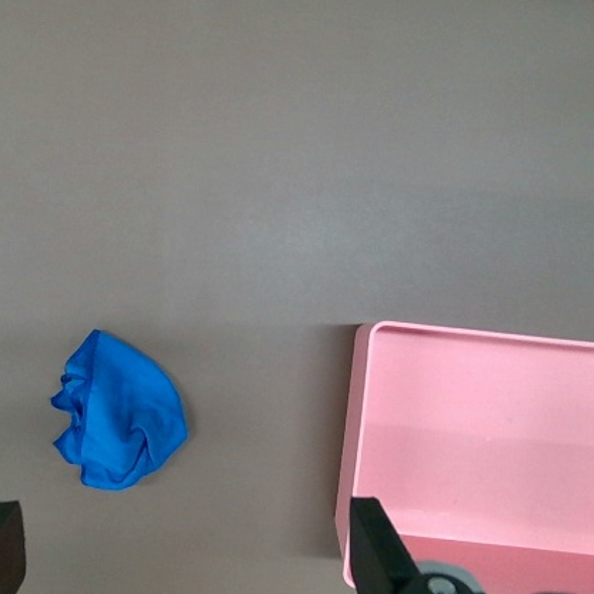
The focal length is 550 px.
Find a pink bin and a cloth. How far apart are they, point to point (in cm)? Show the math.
Pink bin: at (516, 456), depth ≈ 57.7 cm
Cloth: at (126, 427), depth ≈ 55.9 cm
Difference across the image ≈ 40.8 cm
Depth difference = 57.7 - 55.9 = 1.8 cm
Total distance = √(difference across the image² + depth difference²) = √(40.8² + 1.8²) = 40.8 cm
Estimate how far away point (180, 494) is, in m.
0.598
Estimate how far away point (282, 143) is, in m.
0.574
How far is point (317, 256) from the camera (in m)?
0.578
